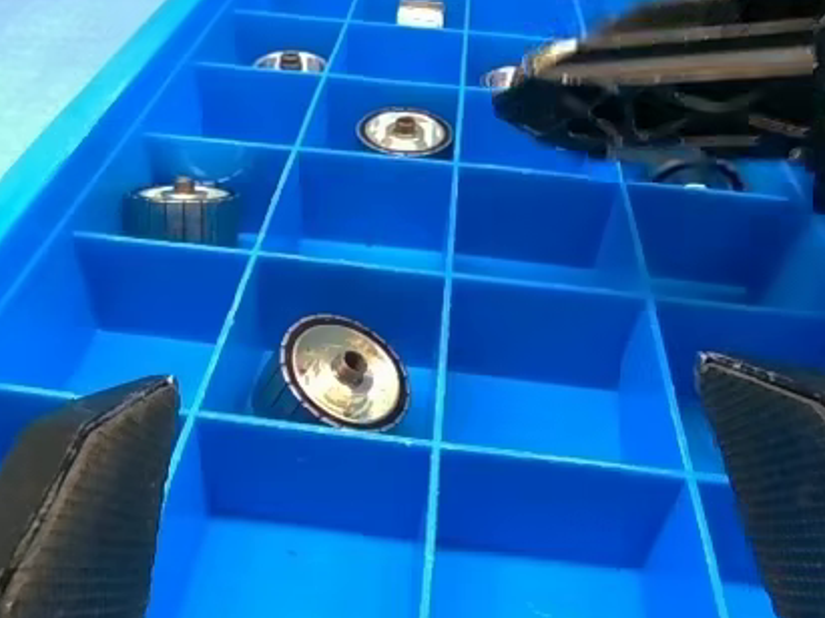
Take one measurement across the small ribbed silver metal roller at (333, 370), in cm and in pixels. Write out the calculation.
Actual size ≈ 3.7 cm
Edges: (269, 362), (409, 380)
Size in pixels = √((409 - 269)² + (380 - 362)²) = 141 px
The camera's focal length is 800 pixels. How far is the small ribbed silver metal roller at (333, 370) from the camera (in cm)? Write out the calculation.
Distance = focal length × actual size / size in pixels = 800 × 3.7 / 141 = 21.0 cm
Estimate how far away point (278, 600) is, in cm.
18.6
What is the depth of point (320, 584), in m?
0.189
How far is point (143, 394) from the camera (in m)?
0.092
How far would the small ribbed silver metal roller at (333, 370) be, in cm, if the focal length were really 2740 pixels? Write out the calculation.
Distance = focal length × actual size / size in pixels = 2740 × 3.7 / 141 = 71.9 cm
